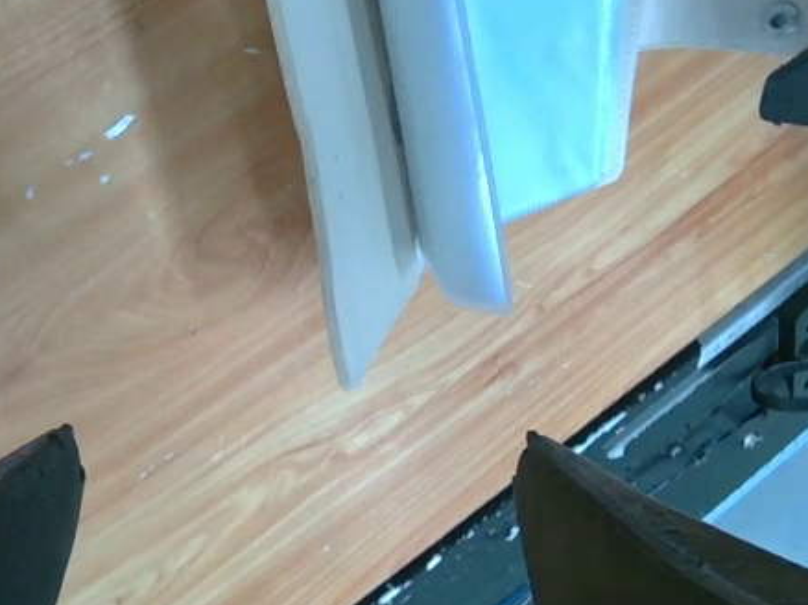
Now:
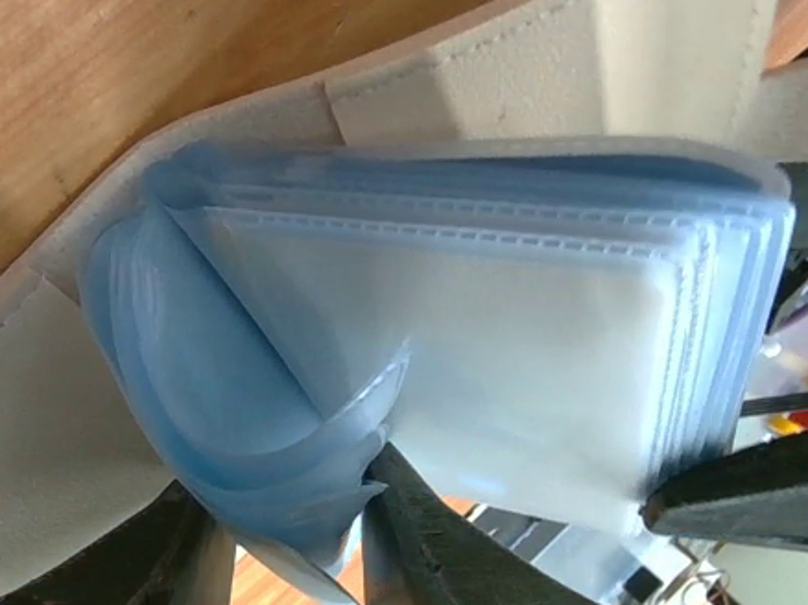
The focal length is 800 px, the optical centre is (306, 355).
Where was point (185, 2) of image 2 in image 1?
out of view
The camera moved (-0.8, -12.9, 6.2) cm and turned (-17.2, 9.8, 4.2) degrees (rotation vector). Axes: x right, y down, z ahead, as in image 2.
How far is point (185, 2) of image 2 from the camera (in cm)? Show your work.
Same point in image 1: out of view, so can't triangulate
Depth ≈ 9.0 cm
